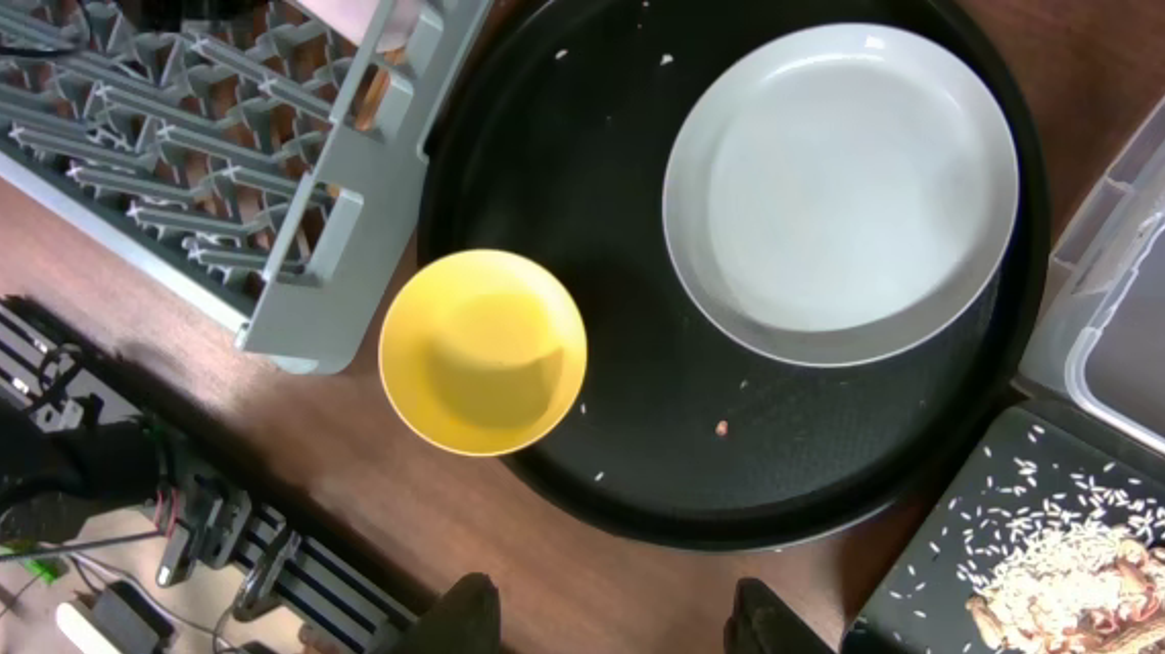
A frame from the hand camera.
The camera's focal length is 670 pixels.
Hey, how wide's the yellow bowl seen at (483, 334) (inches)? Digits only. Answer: 4.8
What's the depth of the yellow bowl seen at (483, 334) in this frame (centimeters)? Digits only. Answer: 42.8
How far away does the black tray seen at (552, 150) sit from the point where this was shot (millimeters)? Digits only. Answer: 426
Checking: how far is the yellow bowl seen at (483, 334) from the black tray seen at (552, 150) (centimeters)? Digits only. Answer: 12.6
